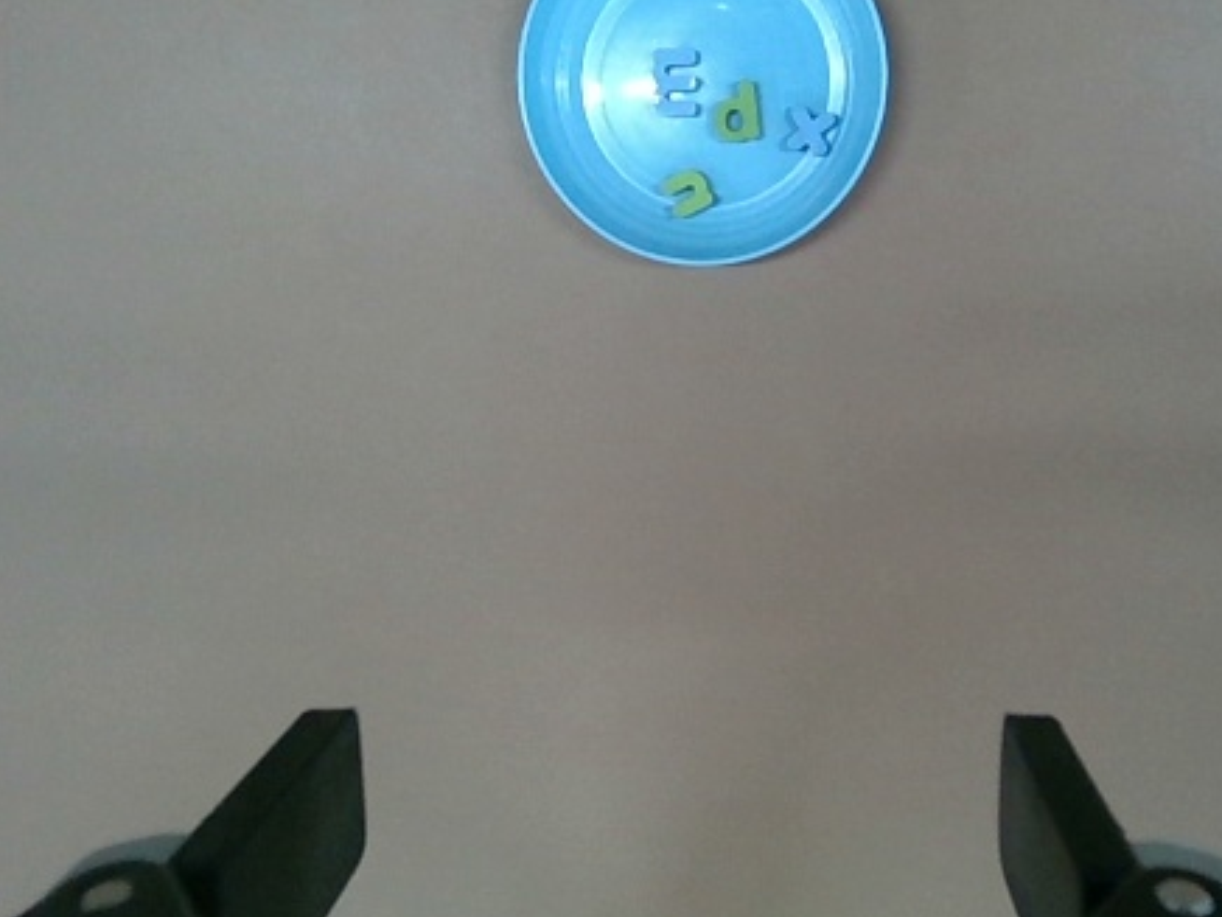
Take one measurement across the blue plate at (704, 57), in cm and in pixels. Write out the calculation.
Physical size: about 19.8 cm
Edges: (519, 75), (887, 75)
Apparent size = 887 - 519 = 368 px
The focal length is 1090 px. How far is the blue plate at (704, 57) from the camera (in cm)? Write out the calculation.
Depth = focal length * physical size / apparent size = 1090 * 19.8 / 368 = 58.6 cm
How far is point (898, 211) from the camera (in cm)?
60.9
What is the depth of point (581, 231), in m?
0.623
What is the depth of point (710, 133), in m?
0.602
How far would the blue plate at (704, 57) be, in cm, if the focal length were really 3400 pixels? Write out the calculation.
Depth = focal length * physical size / apparent size = 3400 * 19.8 / 368 = 182.9 cm
